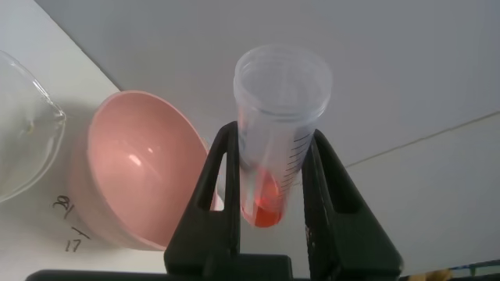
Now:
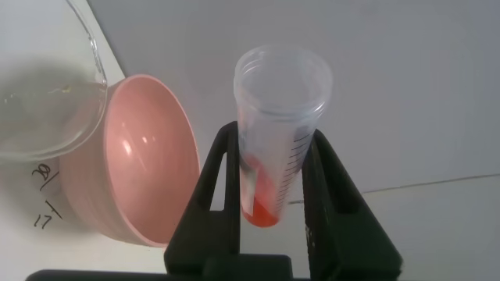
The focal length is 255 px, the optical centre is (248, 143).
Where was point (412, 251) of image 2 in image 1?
[473, 198]
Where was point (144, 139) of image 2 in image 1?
[150, 149]
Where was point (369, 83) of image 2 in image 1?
[365, 27]
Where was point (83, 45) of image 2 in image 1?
[73, 78]
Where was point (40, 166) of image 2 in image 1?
[59, 198]
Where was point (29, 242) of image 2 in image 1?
[64, 264]
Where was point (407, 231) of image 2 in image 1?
[460, 177]
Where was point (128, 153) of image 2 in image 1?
[139, 164]
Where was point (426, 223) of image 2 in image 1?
[482, 164]
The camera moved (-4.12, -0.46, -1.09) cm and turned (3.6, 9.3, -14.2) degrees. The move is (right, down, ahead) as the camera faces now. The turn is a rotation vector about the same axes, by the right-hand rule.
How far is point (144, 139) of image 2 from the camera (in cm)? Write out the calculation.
Match in image 1: (150, 149)
Lens distortion: small
With the camera's turn undone = (150, 149) rotated by (-3.6, -9.3, 14.2) degrees = (99, 134)
Shift in x = 99 - 144 = -45 px
Pixels from centre = 99 - 248 = -149 px
Depth = (focal length * move right - pixels from centre * move ahead) / shift = (255 * (-4.12) - (-149) * (-1.09)) / (-45) = (-1050.6 - 162.41) / (-45) = -1213.01 / (-45) = 27.0 cm
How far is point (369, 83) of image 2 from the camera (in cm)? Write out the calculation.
Match in image 1: (365, 27)
Lens distortion: small
With the camera's turn undone = (365, 27) rotated by (-3.6, -9.3, 14.2) degrees = (337, 77)
Shift in x = 337 - 369 = -32 px
Pixels from centre = 337 - 248 = 89 px
Depth = (focal length * move right - pixels from centre * move ahead) / shift = (255 * (-4.12) - 89 * (-1.09)) / (-32) = (-1050.6 - (-97.01)) / (-32) = -953.59 / (-32) = 29.8 cm
